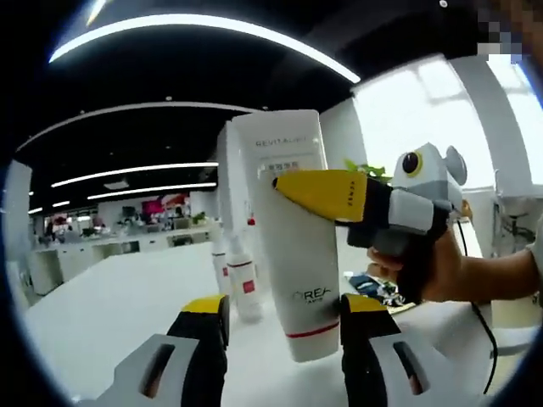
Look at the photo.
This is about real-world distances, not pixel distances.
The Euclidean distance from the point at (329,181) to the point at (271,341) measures 18.0 cm.
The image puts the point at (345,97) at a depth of 229.2 cm.
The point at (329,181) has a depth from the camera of 7.7 cm.
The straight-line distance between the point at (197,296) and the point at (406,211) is 34.4 cm.
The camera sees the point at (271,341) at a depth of 16.3 cm.
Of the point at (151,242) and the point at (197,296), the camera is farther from the point at (151,242).
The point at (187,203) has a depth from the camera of 433.3 cm.
